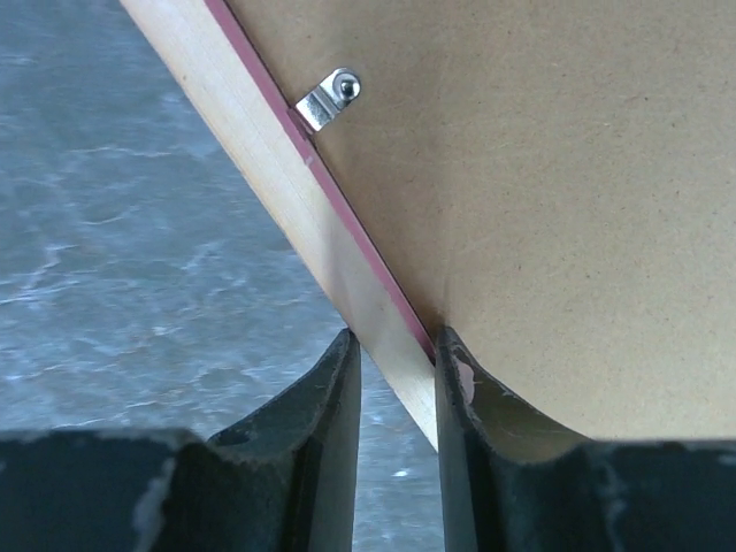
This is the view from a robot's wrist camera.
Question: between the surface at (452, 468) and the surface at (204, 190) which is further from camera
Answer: The surface at (204, 190).

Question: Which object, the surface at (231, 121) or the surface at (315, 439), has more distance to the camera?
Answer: The surface at (231, 121).

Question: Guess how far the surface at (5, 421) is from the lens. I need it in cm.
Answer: 19.9 centimetres.

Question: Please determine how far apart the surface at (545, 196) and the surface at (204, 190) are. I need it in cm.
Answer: 9.5 centimetres.

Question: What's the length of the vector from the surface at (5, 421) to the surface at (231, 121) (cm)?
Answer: 15.8 centimetres.

